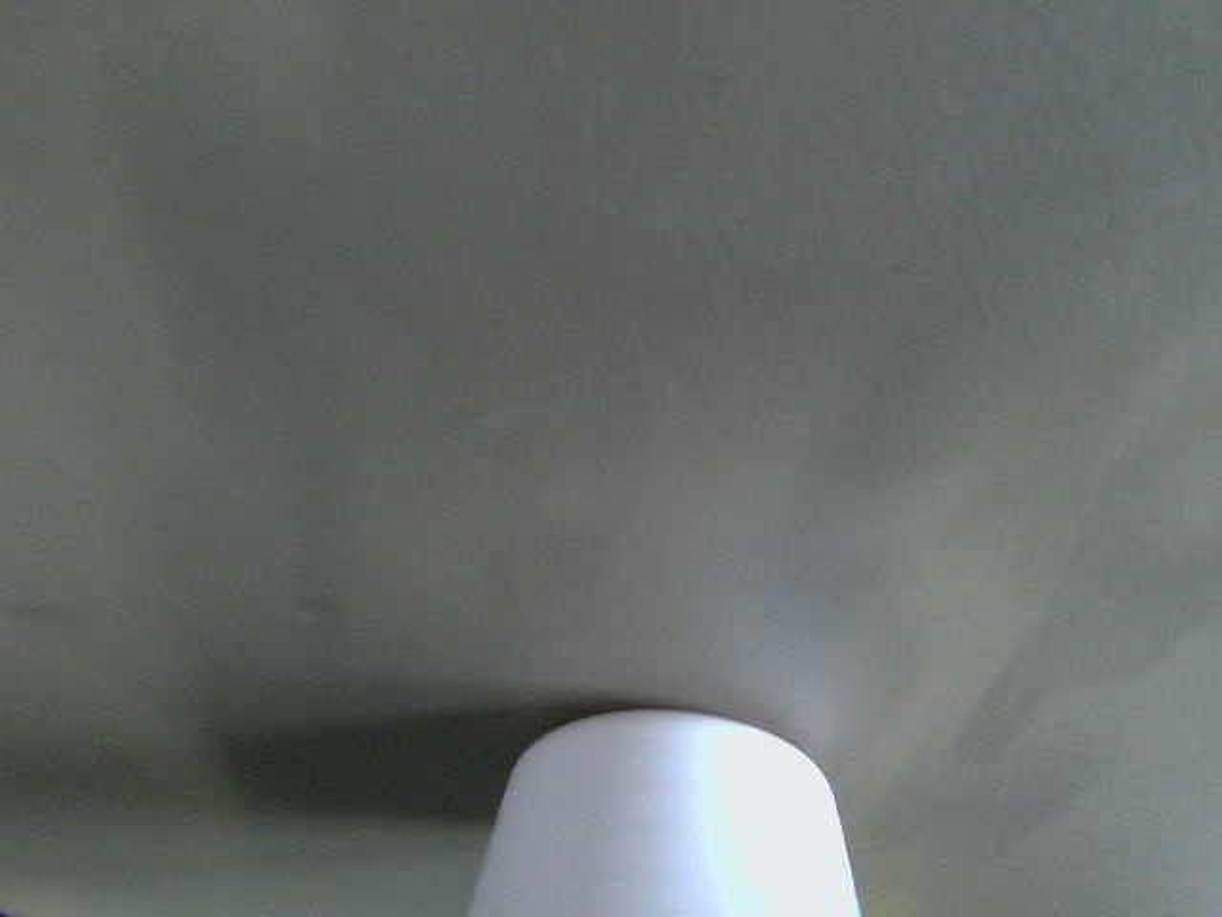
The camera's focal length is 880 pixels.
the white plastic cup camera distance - 13.1 centimeters
